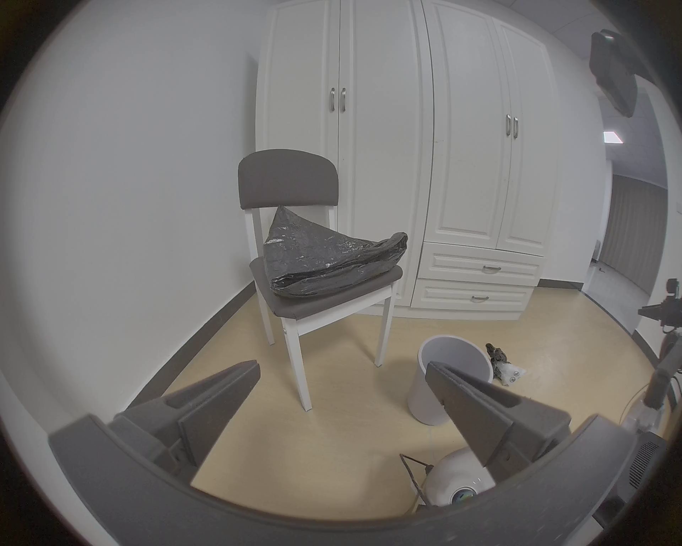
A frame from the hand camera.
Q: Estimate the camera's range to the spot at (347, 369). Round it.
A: 70 centimeters
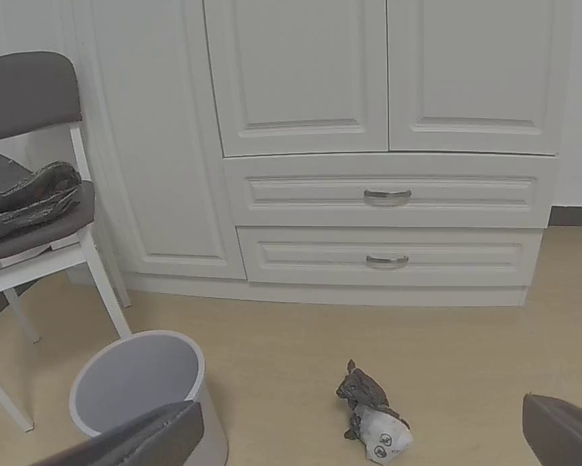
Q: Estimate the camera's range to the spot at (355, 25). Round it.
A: 64 centimeters
